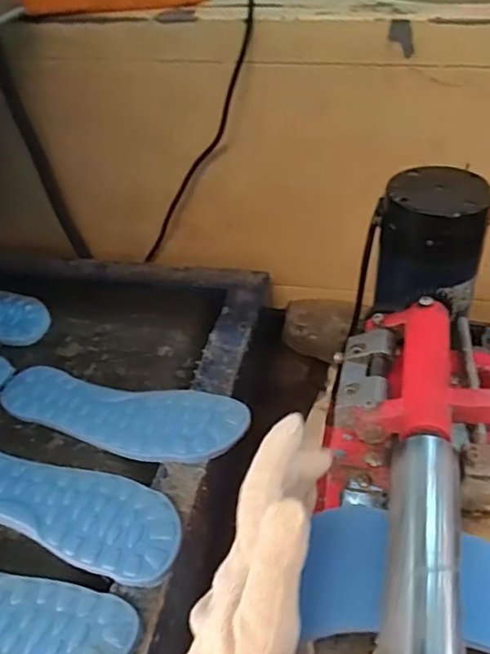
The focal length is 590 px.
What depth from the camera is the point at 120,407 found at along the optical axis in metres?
0.582

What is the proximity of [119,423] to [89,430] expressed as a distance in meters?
0.029

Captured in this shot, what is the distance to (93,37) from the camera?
639mm

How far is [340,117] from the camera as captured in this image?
63.4 cm

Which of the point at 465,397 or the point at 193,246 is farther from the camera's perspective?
the point at 193,246

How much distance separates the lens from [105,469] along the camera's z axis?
1.786ft

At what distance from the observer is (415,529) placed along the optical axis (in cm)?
29.9

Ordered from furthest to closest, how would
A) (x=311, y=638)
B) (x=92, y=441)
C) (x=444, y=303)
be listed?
(x=92, y=441) > (x=444, y=303) > (x=311, y=638)

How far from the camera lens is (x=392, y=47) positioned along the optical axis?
1.861 feet

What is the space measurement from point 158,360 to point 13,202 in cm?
33.0

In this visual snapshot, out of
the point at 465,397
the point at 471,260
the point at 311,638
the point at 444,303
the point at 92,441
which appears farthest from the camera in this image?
the point at 92,441

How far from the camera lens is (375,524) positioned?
0.341 metres

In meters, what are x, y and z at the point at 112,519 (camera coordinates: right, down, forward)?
(-0.107, 0.157, 0.477)

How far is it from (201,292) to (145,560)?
355mm

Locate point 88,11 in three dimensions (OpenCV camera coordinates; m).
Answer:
(-0.154, -0.312, 0.634)

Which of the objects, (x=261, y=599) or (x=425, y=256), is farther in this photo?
(x=425, y=256)

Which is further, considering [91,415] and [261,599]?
[91,415]

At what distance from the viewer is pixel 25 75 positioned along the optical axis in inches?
26.82

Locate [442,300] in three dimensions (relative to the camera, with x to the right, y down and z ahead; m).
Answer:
(0.153, -0.020, 0.452)

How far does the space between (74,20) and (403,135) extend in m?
0.350

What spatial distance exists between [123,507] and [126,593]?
0.072 meters

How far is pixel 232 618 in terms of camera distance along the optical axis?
0.886ft
